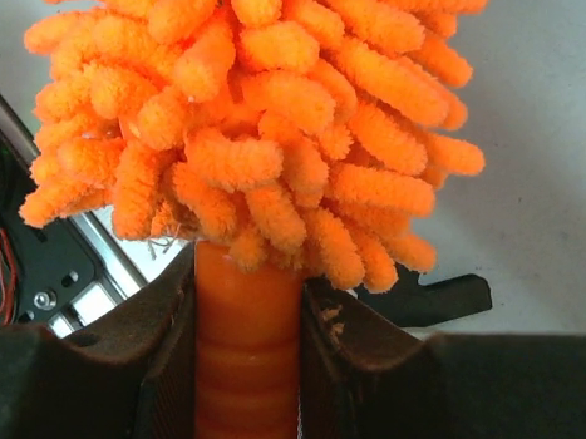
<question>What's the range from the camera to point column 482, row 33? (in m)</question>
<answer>0.283 m</answer>
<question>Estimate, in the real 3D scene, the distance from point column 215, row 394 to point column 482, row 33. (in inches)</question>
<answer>10.1 in</answer>
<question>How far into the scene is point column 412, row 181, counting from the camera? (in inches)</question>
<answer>3.9 in</answer>
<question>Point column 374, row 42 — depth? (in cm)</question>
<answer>9.1 cm</answer>
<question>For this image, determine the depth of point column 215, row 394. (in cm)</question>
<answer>10.9 cm</answer>
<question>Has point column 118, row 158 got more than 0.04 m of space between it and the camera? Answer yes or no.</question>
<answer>Yes</answer>
